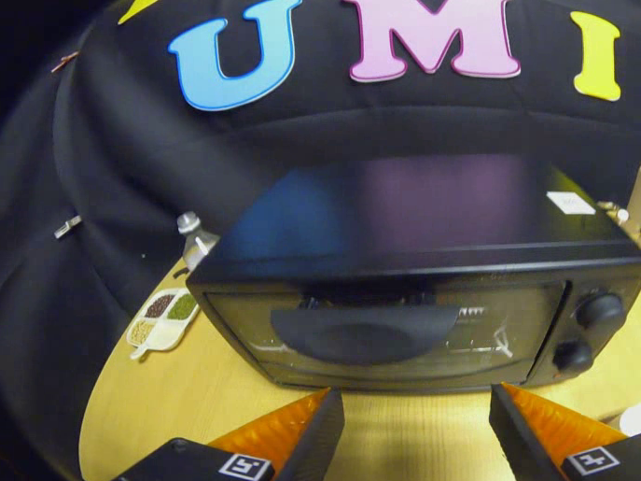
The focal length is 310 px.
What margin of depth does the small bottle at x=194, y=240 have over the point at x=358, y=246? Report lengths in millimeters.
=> 185 mm
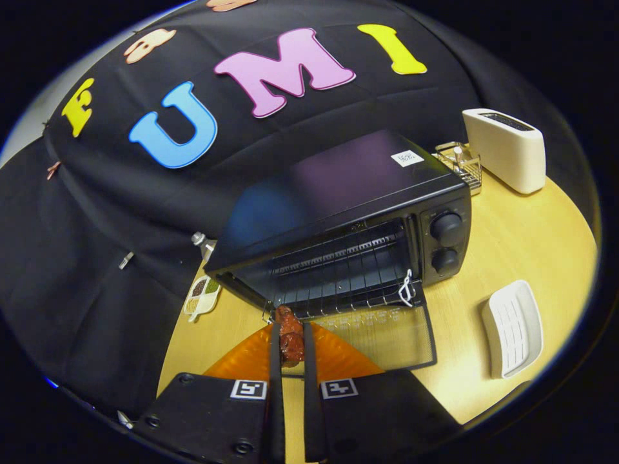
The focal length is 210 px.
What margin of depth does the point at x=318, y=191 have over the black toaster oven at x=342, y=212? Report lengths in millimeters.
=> 54 mm
